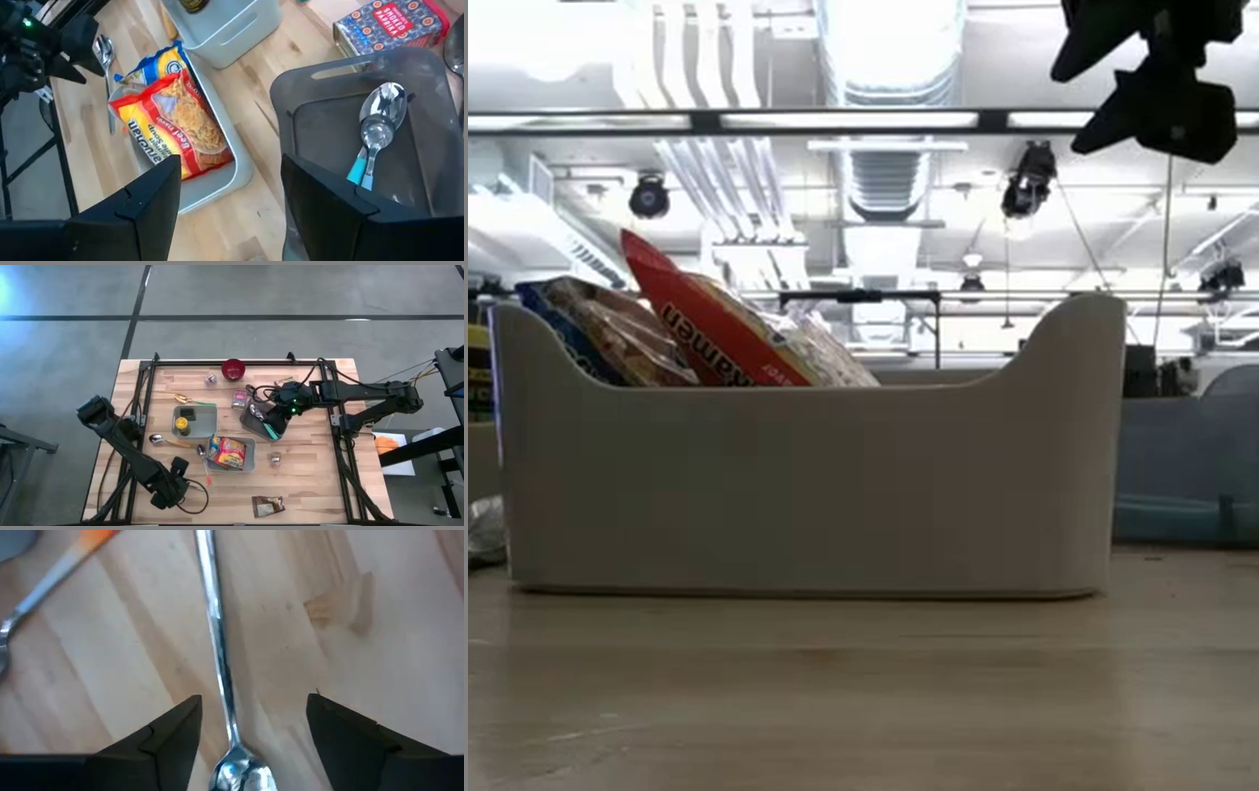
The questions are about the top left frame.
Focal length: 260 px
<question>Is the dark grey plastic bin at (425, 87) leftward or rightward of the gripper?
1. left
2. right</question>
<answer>2</answer>
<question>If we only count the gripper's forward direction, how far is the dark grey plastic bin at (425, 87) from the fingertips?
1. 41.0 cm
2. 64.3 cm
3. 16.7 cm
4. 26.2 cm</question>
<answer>3</answer>
